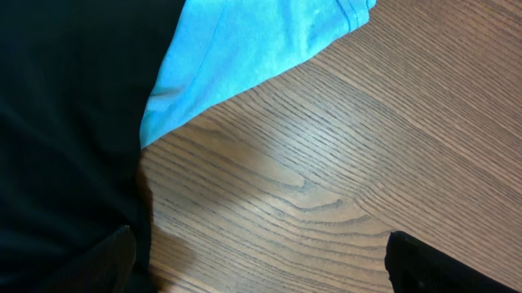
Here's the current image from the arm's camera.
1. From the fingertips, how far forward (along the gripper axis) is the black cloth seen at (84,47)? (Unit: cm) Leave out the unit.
12.4
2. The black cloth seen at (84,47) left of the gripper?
Yes.
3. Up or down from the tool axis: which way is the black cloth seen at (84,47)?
up
